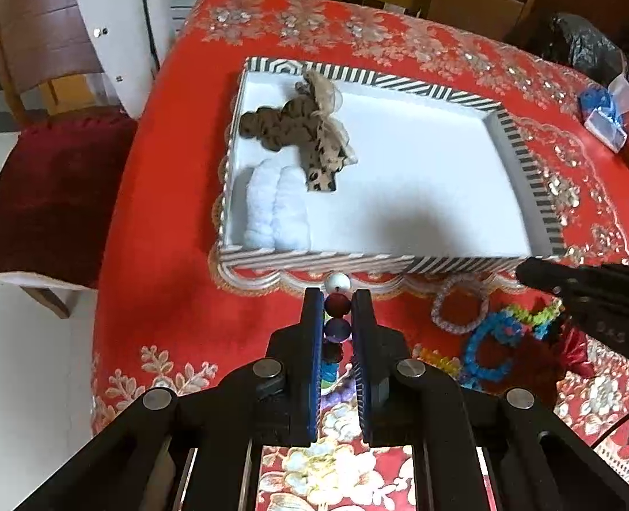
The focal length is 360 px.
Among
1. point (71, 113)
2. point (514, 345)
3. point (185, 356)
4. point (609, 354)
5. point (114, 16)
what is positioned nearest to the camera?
point (185, 356)

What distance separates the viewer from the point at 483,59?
51.7 centimetres

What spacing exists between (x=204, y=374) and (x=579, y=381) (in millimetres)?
357

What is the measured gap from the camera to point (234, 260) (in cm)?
25.6

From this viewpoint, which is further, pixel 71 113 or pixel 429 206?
pixel 71 113

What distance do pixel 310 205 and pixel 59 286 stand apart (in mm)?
531

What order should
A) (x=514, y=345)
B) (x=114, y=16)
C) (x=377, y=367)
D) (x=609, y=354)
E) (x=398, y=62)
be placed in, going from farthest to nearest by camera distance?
(x=114, y=16), (x=398, y=62), (x=609, y=354), (x=514, y=345), (x=377, y=367)

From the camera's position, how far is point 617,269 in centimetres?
18.7

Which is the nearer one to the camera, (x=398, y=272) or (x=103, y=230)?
(x=398, y=272)

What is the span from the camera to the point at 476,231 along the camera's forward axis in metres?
0.330

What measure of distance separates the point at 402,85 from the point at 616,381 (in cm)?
44.4

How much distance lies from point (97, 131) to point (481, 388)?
86.0cm

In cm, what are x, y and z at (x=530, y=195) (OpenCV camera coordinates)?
(24.7, -6.3, 34.9)

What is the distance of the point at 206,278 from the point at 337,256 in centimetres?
10.2

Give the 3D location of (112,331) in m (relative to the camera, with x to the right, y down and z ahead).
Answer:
(-0.151, 0.060, 0.233)

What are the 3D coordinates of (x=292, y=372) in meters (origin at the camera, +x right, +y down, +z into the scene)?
(-0.005, 0.028, 0.082)

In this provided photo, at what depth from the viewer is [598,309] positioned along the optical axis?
0.468 feet

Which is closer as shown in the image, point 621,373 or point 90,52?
point 621,373

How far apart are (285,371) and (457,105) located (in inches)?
16.72

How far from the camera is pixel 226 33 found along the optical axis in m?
0.407

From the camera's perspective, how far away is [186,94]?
34.4 cm

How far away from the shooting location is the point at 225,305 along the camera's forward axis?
259 mm

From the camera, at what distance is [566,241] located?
357 mm
